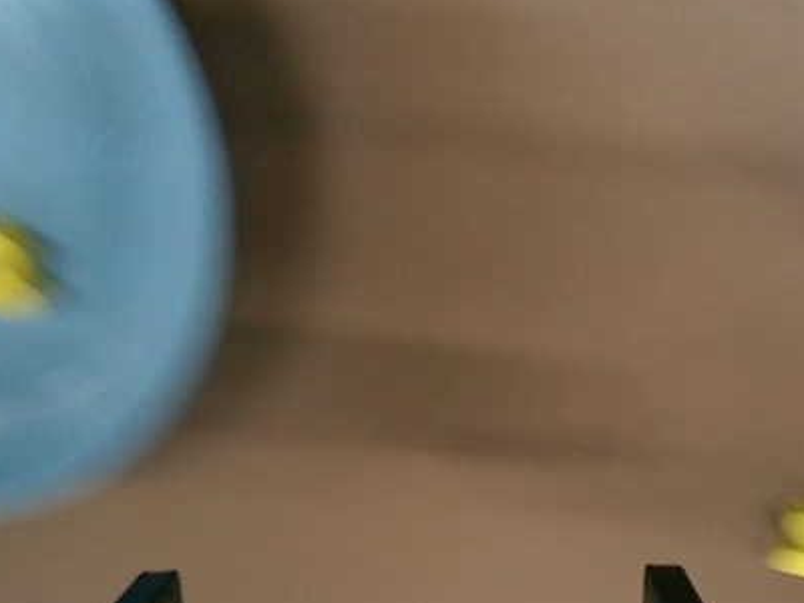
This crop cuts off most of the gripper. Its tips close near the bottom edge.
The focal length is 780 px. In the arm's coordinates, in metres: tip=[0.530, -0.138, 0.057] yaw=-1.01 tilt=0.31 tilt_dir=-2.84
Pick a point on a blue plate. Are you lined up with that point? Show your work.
Blue plate: pixel (7, 67)
Where the gripper would land: (447, 420)
Error right in the picture ≈ -0.104 m
Error up in the picture ≈ 0.102 m
Picture right, in the arm's axes = (cos(yaw), sin(yaw)) = (cos(-1.01), sin(-1.01)) = (0.532, -0.847)
Picture up, in the arm's axes = (-sin(yaw), cos(yaw)) = (0.847, 0.532)
Move = error right × picture right + error up × picture up = -0.104 × (0.532, -0.847) + 0.102 × (0.847, 0.532) = (0.031, 0.142) m
Target = tip + move = (0.530, -0.138) + (0.031, 0.142) = (0.561, 0.004) m
Length of the move = √(0.031² + 0.142²) = 0.145 m
Lined up (within 0.02 m)? 0.145 ≥ 0.02, so no
